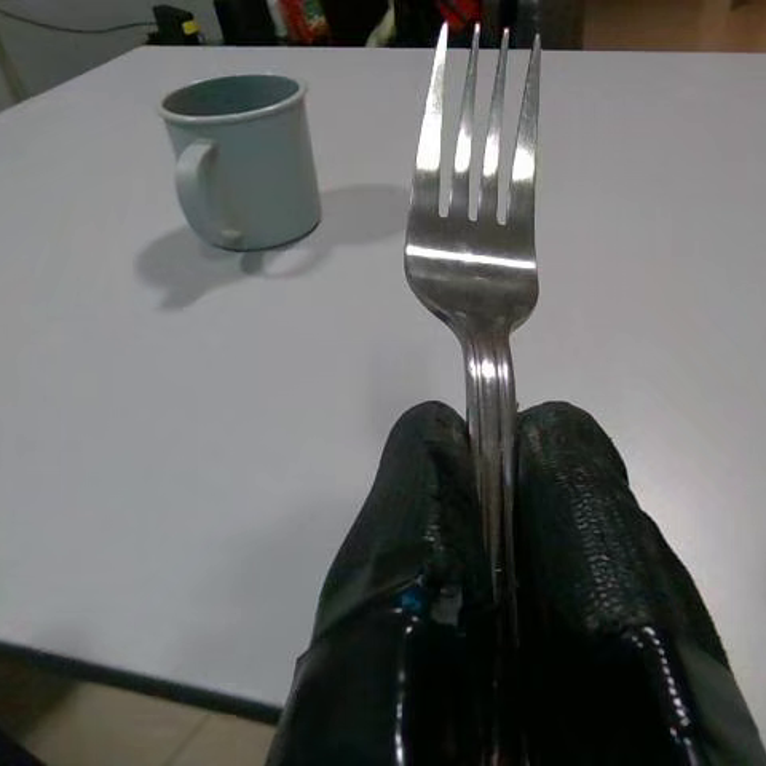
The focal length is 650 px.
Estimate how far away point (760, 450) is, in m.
0.242
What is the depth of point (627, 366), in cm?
28.2
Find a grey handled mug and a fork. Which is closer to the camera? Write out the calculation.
Grey handled mug: at (240, 128), depth ≈ 32.5 cm
Fork: at (469, 254), depth ≈ 12.0 cm
Comparison: 12.0 < 32.5
Closer to the camera: fork
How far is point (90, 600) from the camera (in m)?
0.214
